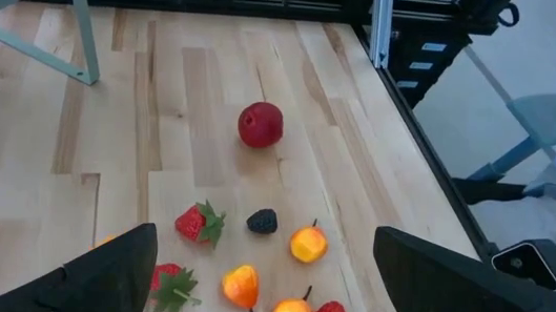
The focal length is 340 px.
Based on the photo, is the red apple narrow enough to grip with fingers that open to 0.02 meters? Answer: No.
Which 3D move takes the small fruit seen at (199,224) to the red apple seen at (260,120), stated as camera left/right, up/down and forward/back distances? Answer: 0.053 meters to the right, then 0.094 meters up, then 0.058 meters forward.
